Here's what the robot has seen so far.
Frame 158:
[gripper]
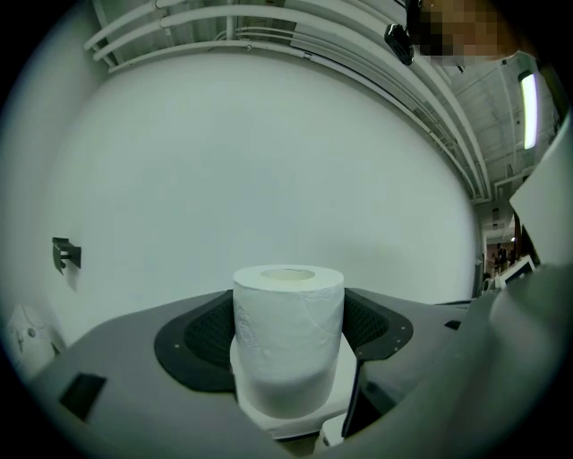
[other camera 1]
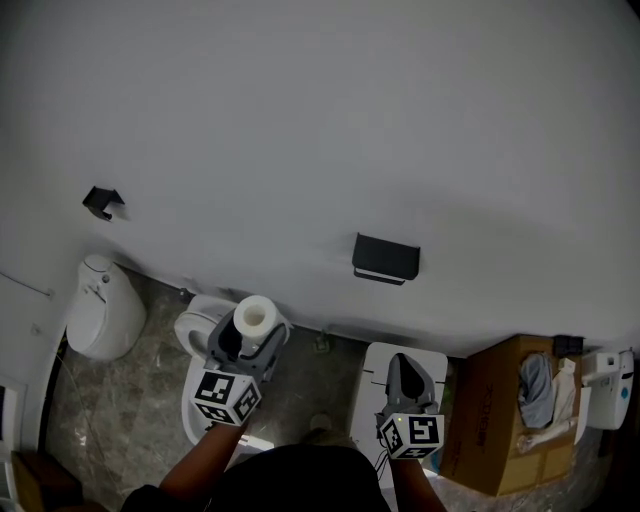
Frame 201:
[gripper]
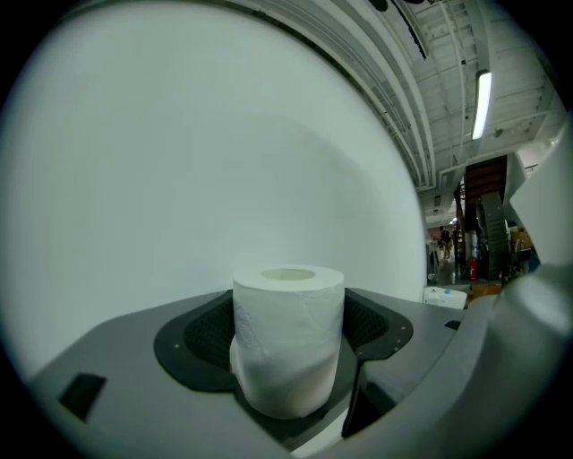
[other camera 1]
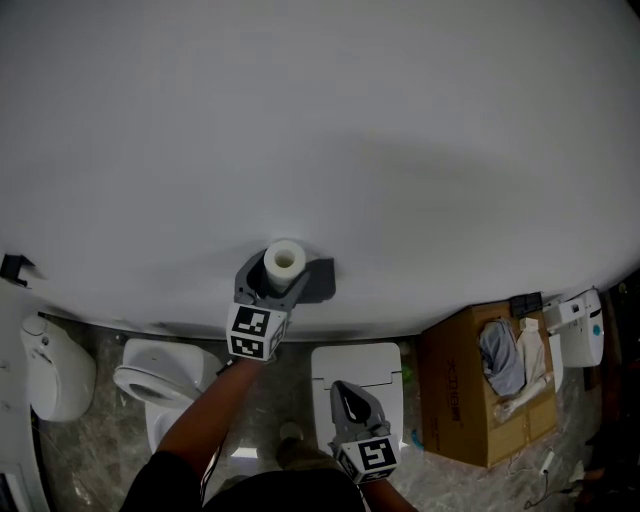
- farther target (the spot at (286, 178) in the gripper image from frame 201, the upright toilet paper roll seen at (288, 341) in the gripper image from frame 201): The spot at (286, 178) in the gripper image from frame 201.
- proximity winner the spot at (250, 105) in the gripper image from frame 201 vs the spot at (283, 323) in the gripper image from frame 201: The spot at (283, 323) in the gripper image from frame 201.
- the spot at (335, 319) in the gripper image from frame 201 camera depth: 83 millimetres.
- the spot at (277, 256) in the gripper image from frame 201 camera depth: 151 millimetres.
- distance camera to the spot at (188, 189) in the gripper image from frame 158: 372 millimetres.
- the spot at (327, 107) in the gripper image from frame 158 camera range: 576 millimetres.
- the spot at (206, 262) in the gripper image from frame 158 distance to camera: 362 millimetres.
